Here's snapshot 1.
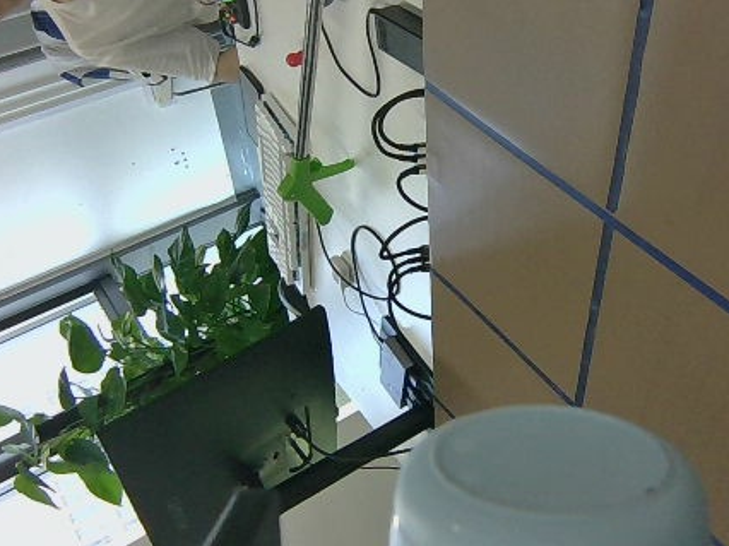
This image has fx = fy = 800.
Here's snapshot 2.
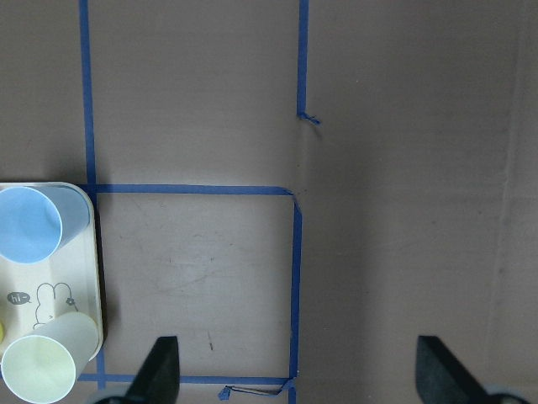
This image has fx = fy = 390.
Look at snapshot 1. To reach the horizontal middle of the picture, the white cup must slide left.
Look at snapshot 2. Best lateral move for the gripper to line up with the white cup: left.
